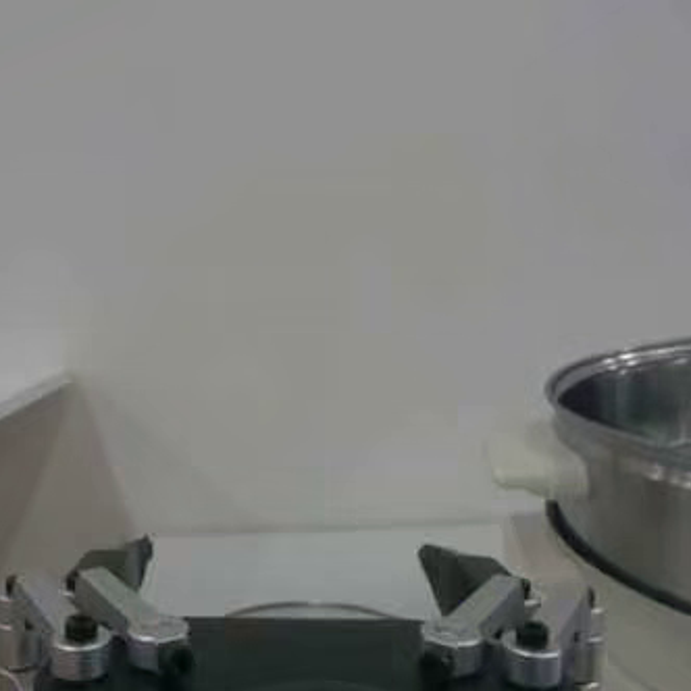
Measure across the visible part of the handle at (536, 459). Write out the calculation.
Real size ≈ 4.6 cm
Endpoints: (490, 459), (579, 459)
Apparent size = 579 - 490 = 89 px
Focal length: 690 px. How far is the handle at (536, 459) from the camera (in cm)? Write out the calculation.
Distance = focal length × real size / apparent size = 690 × 4.6 / 89 = 35.7 cm
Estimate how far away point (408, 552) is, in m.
0.68
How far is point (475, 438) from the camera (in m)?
0.71
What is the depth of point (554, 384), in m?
0.43
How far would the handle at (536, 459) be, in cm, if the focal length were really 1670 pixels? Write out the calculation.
Distance = focal length × real size / apparent size = 1670 × 4.6 / 89 = 86.3 cm
